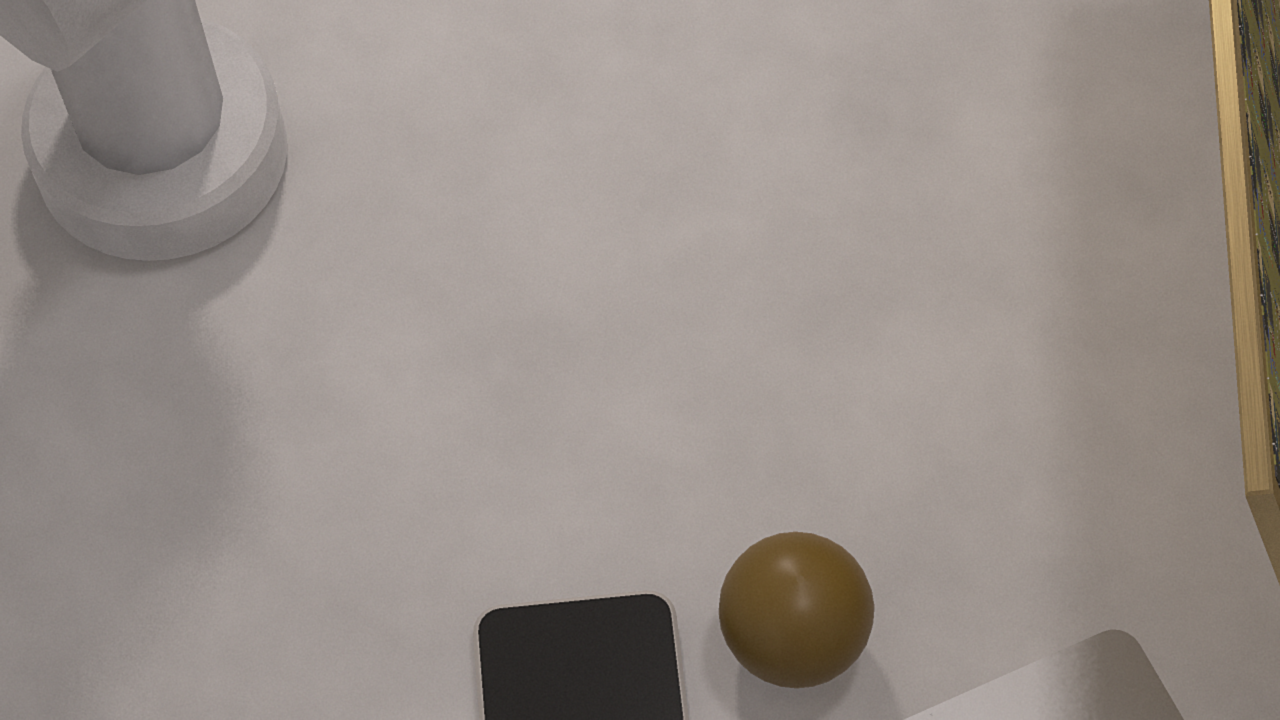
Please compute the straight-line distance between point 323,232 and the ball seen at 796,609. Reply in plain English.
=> In the real scene, point 323,232 and the ball seen at 796,609 are separated by 271 millimeters, point to point.
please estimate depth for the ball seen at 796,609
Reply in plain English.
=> The z-distance from the camera to the ball seen at 796,609 is 826 millimeters.
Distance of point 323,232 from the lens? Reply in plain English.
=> The distance from the camera to point 323,232 is 965 millimeters.
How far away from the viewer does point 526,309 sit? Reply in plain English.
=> From the viewpoint of this photo, point 526,309 is 947 millimeters away.
